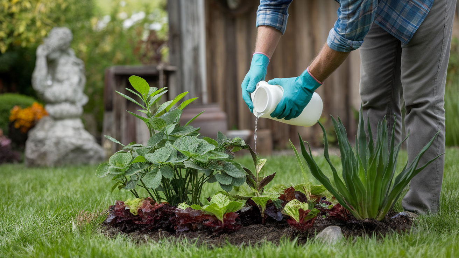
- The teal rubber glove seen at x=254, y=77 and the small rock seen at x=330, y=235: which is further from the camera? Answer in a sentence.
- Comparing the small rock seen at x=330, y=235 and the teal rubber glove seen at x=254, y=77, the more distant object is the teal rubber glove.
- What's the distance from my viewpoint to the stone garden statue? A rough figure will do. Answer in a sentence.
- In this image, the depth of the stone garden statue is roughly 4.0 m.
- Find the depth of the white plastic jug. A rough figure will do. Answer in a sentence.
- The white plastic jug sits 1.6 m from the camera.
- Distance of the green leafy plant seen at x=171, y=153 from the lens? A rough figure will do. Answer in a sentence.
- The z-distance from the camera to the green leafy plant seen at x=171, y=153 is 1.5 m.
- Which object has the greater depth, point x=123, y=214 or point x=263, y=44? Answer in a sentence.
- Comparing how far point x=123, y=214 and point x=263, y=44 are from the camera, the farther is point x=263, y=44.
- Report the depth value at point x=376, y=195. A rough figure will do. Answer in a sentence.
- Point x=376, y=195 sits 1.5 m from the camera.
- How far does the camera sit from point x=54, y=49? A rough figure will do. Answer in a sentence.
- Point x=54, y=49 appears at a camera distance of 4.0 m.
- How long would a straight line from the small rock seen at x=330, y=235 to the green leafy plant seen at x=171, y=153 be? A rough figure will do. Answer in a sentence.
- Taking depth into account, the small rock seen at x=330, y=235 and the green leafy plant seen at x=171, y=153 are 0.5 m apart.
